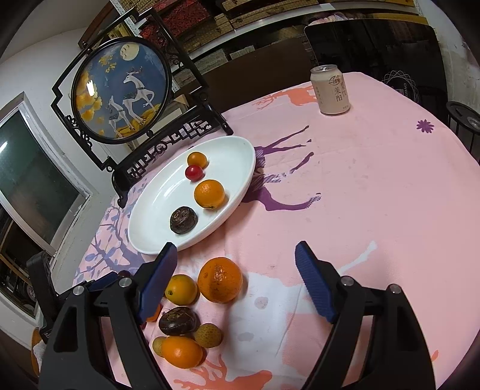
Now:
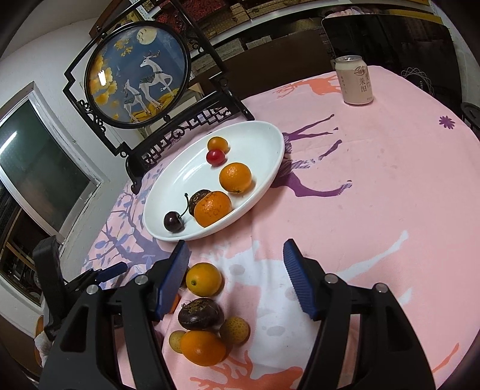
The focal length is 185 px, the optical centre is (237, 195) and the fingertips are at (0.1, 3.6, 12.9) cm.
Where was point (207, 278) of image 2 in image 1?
[183, 288]
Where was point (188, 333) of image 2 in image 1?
[168, 338]
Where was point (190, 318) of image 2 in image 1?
[169, 324]
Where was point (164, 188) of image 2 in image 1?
[147, 204]
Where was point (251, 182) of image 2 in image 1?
[224, 198]
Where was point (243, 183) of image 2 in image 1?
[216, 199]
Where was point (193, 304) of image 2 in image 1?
[171, 312]
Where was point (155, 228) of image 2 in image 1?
[139, 243]
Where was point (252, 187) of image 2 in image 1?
[225, 203]
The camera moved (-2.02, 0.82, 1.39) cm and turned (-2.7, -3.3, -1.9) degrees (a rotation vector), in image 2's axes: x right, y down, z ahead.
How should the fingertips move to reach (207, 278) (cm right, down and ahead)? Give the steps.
Match in image 1: (183, 288)
Lens distortion: too large to triangulate
Depth: about 15.7 cm
Right of the camera: about -2.8 cm
Down from the camera: about 7.6 cm
From the fingertips = (right, down, depth) - fingertips = (-2.8, 7.6, 15.7) - (0.1, 3.6, 12.9) = (-2.9, 4.0, 2.8) cm
Would closing now pinch that exact spot? no
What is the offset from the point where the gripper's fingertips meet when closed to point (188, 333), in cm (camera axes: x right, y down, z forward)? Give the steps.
Match in image 1: (168, 338)
Lens distortion: too large to triangulate
Depth: about 12.5 cm
Right of the camera: about -4.3 cm
Down from the camera: about 12.1 cm
From the fingertips = (right, down, depth) - fingertips = (-4.3, 12.1, 12.5) - (0.1, 3.6, 12.9) = (-4.4, 8.5, -0.4) cm
Would closing now pinch that exact spot? no
